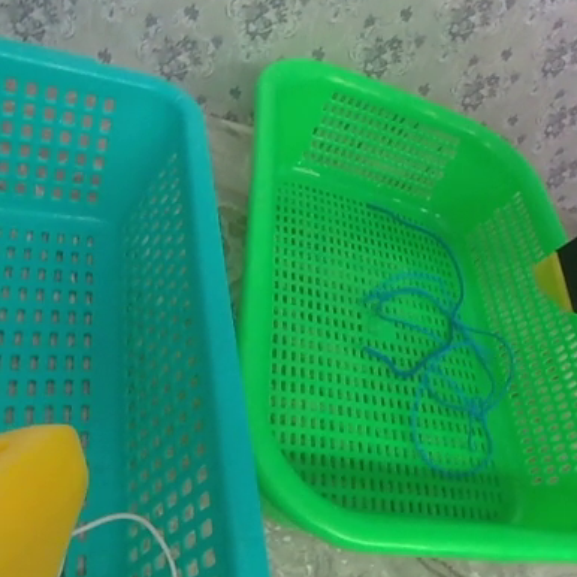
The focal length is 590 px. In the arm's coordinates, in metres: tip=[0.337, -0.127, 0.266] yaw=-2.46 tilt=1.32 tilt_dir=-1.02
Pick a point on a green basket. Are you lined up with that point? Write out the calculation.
Green basket: pixel (567, 488)
Spot straight below the gripper: below the picture
Offset right in the picture ≈ 0.243 m
Offset up in the picture ≈ 0.130 m
Picture right, in the arm's axes = (cos(yaw), sin(yaw)) = (cos(-2.46), sin(-2.46)) = (-0.777, -0.630)
Picture up, in the arm's axes = (-sin(yaw), cos(yaw)) = (0.630, -0.777)
Move = offset right × picture right + offset up × picture up = 0.243 × (-0.777, -0.630) + 0.130 × (0.630, -0.777) = (-0.107, -0.254) m
Target = tip + move = (0.337, -0.127) + (-0.107, -0.254) = (0.230, -0.381) m
Length of the move = √((-0.107)² + (-0.254)²) = 0.276 m
Lined up (within 0.02 m)? 0.276 ≥ 0.02, so no
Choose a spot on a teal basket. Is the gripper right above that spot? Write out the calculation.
Teal basket: pixel (51, 278)
Spot straight below the gripper: below the picture
Offset right in the picture ≈ -0.099 m
Offset up in the picture ≈ 0.200 m
Picture right, in the arm's axes = (cos(yaw), sin(yaw)) = (cos(-2.46), sin(-2.46)) = (-0.777, -0.630)
Picture up, in the arm's axes = (-sin(yaw), cos(yaw)) = (0.630, -0.777)
Move = offset right × picture right + offset up × picture up = -0.099 × (-0.777, -0.630) + 0.200 × (0.630, -0.777) = (0.203, -0.093) m
Target = tip + move = (0.337, -0.127) + (0.203, -0.093) = (0.540, -0.220) m
Length of the move = √(0.203² + (-0.093)²) = 0.223 m
Lined up (within 0.02 m)? 0.223 ≥ 0.02, so no
